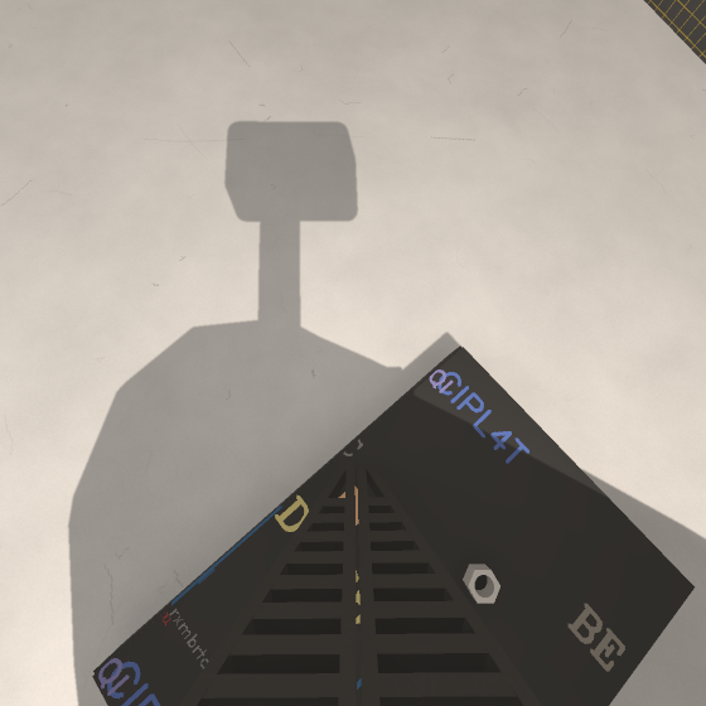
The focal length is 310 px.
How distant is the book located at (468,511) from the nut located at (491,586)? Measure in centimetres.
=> About 2.3 centimetres, straight-line.
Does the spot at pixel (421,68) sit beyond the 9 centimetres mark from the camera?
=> Yes.
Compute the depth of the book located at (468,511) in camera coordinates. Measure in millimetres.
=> It's about 113 millimetres away.
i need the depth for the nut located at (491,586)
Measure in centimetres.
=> About 10.5 centimetres.
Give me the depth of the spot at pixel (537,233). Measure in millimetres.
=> It's about 162 millimetres away.
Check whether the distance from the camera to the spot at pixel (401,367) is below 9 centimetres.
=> No.
